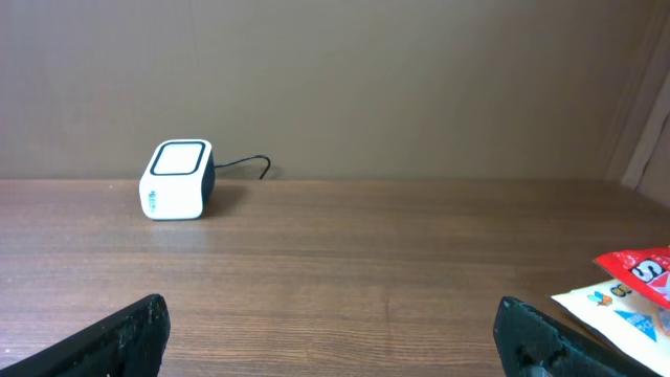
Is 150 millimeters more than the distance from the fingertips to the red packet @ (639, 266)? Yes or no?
no

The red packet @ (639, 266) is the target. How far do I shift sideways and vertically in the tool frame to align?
right 258 millimeters and down 107 millimeters

